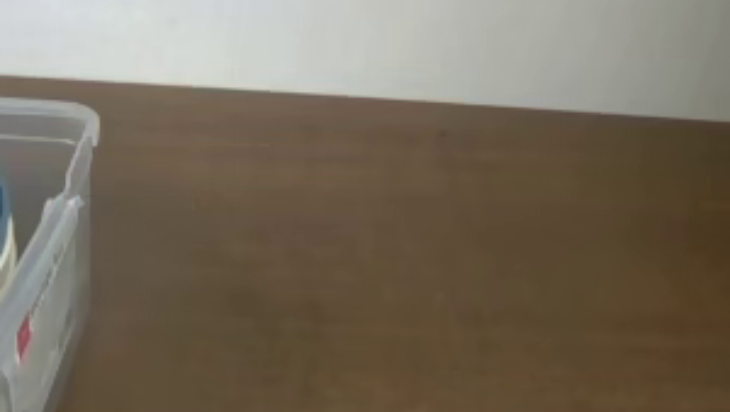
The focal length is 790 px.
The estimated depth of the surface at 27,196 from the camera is 33.3 centimeters.
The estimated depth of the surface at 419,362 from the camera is 36.8 centimeters.
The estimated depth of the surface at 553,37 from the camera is 61.1 centimeters.
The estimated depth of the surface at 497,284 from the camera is 42.9 centimeters.
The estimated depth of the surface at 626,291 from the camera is 43.6 centimeters.
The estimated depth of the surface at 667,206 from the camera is 52.4 centimeters.
